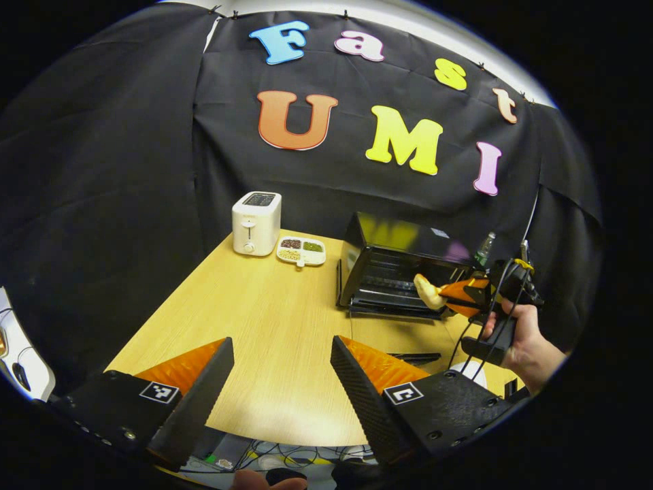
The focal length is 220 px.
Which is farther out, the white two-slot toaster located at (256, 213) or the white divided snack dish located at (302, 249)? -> The farther one is the white divided snack dish.
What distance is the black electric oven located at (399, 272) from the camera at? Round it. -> 57 centimeters, roughly.
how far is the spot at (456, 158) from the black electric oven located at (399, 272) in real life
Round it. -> Just about 66 centimeters.
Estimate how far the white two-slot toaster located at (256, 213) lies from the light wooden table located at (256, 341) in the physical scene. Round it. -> About 35 centimeters.
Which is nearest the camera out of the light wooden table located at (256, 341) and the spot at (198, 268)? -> The nearer one is the light wooden table located at (256, 341).
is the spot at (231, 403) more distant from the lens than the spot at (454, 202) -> Nope
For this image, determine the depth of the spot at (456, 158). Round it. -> Looks like 76 centimeters.
